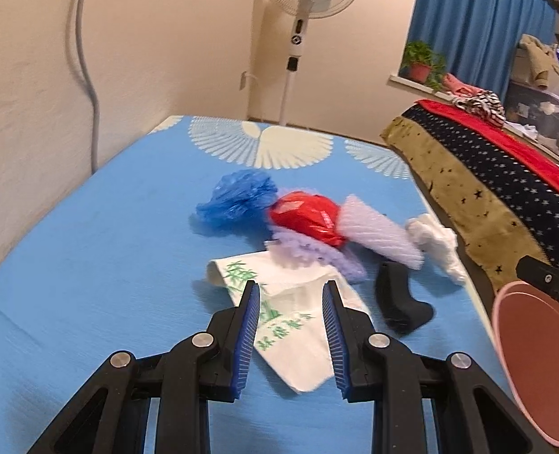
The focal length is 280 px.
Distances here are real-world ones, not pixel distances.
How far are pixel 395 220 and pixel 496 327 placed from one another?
0.182 meters

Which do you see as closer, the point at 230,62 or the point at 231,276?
the point at 231,276

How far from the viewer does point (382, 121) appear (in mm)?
1455

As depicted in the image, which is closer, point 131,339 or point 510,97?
point 131,339

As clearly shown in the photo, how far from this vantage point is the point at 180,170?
34.8 cm

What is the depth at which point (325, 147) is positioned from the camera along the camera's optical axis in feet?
1.571

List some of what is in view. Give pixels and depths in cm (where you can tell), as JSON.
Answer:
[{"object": "blue plastic bag", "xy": [233, 201], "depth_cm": 25.2}, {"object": "pink bin", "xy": [543, 357]}, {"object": "grey cable", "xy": [81, 52]}, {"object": "red bag", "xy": [305, 214], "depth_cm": 22.8}]

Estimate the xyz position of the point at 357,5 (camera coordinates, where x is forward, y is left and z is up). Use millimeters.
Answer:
(1057, -391, 1156)

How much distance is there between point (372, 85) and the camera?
1330 millimetres

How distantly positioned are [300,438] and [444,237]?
0.709ft

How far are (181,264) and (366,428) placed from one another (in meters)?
0.186

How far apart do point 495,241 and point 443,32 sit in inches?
82.61

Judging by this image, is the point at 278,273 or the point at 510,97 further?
the point at 510,97

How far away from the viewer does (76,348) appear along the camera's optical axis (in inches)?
5.35

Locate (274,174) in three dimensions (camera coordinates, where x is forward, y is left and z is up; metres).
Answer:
(0.382, 0.008, 0.073)

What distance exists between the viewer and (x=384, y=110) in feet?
4.645

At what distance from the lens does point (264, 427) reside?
0.128 metres

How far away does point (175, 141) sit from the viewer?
0.419 metres
